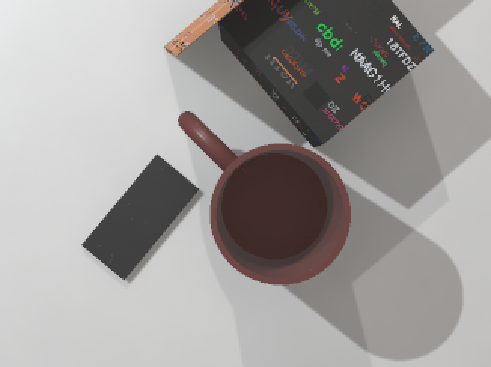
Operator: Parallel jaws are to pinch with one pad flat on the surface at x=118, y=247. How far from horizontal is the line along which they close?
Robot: 90 deg
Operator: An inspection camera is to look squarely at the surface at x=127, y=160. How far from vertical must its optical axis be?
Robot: 0 deg
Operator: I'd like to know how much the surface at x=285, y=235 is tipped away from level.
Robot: 0 deg
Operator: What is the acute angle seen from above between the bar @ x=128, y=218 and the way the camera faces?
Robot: 35 deg
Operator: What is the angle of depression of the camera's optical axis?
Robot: 89 deg
